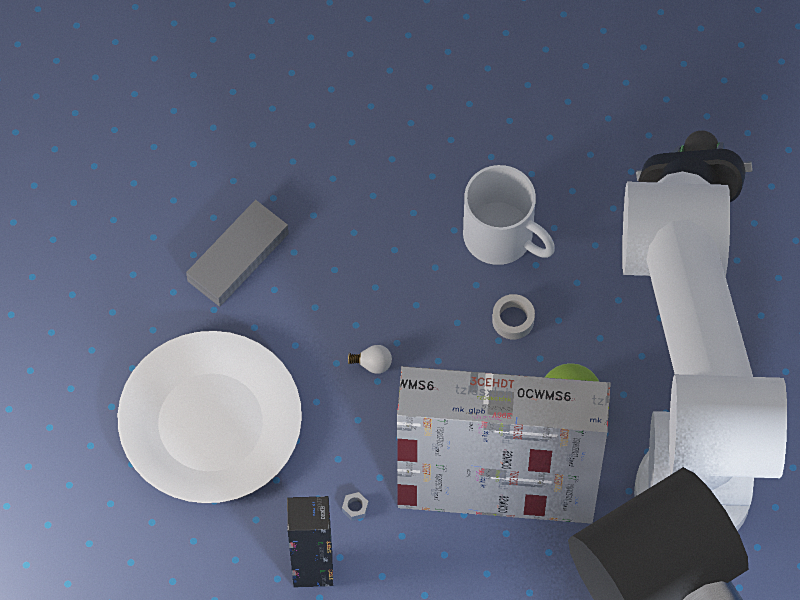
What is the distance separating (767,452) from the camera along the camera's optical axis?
10.162 feet

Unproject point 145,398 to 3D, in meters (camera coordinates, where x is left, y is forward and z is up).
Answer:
(0.282, 3.594, -0.109)

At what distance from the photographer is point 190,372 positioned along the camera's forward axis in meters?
3.612

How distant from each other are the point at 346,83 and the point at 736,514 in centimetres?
69.0

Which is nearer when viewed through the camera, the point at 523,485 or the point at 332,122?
the point at 523,485

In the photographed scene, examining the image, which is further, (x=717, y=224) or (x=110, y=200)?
(x=110, y=200)

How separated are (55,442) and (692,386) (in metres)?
0.818

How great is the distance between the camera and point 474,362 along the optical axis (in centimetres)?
362.2

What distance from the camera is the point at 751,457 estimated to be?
3101 mm

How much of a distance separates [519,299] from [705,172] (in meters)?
0.292

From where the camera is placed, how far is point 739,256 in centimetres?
367.2

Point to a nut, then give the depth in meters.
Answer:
(352,499), 3.551 meters

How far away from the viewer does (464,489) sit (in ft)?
11.419

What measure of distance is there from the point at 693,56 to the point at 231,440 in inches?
28.03

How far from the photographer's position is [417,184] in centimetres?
370.8

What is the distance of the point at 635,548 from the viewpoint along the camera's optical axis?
2.753 meters

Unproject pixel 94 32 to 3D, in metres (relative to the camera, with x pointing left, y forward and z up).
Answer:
(0.357, 3.785, 0.312)
